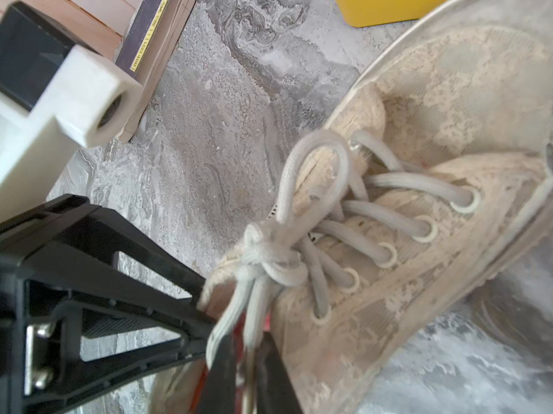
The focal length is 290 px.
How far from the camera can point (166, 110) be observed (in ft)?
1.04

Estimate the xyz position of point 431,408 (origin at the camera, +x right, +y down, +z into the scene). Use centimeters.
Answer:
(6.9, 8.5, 14.8)

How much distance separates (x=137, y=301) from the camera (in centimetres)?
11.2

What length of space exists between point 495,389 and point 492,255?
0.07 metres

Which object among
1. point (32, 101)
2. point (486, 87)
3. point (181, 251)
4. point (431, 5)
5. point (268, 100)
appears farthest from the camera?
point (181, 251)

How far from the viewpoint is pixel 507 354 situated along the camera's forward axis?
137 millimetres

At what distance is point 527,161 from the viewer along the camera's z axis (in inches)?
3.91

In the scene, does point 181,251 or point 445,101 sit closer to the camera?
point 445,101

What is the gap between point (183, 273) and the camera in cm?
14.1

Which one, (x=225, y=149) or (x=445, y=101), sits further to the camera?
(x=225, y=149)

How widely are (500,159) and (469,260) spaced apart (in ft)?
0.11

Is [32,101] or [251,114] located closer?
[32,101]

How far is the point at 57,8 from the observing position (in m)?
0.38

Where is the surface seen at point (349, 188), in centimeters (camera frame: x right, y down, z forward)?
(2.6, -0.7, 11.1)

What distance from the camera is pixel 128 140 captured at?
0.35 metres

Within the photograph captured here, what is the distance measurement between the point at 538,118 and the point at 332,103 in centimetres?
11.5

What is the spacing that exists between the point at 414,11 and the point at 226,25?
184mm

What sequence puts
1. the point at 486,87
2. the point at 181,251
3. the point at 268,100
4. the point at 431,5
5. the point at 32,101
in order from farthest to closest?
1. the point at 181,251
2. the point at 268,100
3. the point at 431,5
4. the point at 486,87
5. the point at 32,101

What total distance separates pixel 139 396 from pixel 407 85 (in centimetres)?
30.0

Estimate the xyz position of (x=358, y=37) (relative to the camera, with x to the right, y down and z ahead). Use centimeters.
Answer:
(5.6, -10.9, 20.0)

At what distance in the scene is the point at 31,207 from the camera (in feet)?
0.39

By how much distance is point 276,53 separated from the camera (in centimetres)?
23.8

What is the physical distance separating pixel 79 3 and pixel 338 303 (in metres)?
0.53
